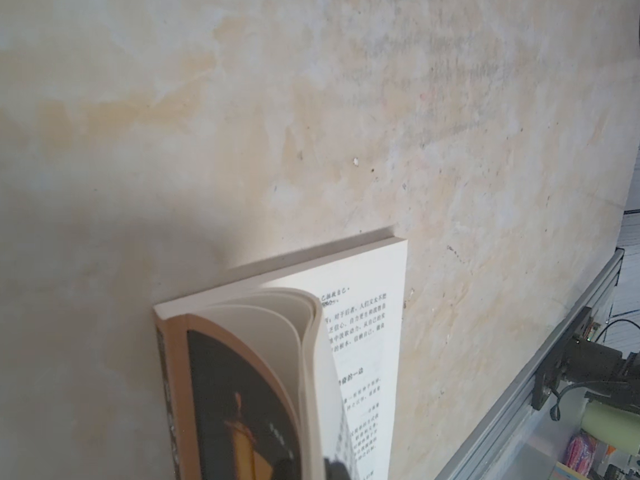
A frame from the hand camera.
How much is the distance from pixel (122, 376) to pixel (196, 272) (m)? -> My estimate is 0.043 m.
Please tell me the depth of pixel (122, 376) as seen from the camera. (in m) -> 0.129 m or so.
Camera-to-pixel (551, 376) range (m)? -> The camera is 0.530 m from pixel (551, 376).
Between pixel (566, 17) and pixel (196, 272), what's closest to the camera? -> Pixel (196, 272) is closest.
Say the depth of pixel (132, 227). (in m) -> 0.122 m, roughly.
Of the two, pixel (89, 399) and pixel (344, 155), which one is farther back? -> Pixel (344, 155) is more distant.
